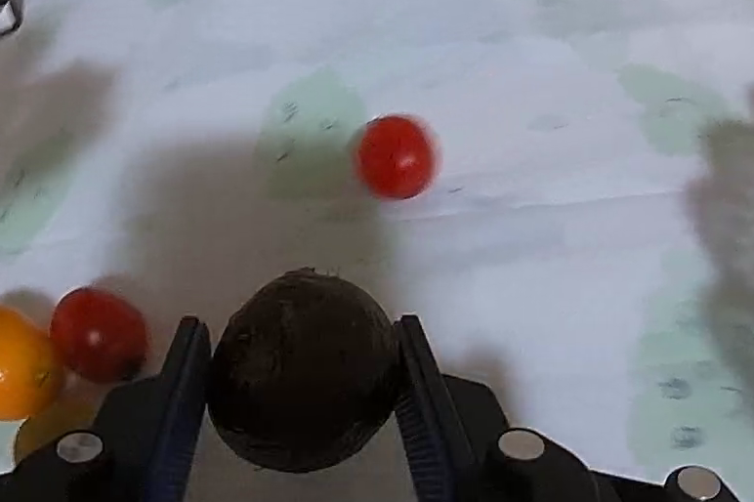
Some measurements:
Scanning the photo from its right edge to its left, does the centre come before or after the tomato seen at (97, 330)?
before
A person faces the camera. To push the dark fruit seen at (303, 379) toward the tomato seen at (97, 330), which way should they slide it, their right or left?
right
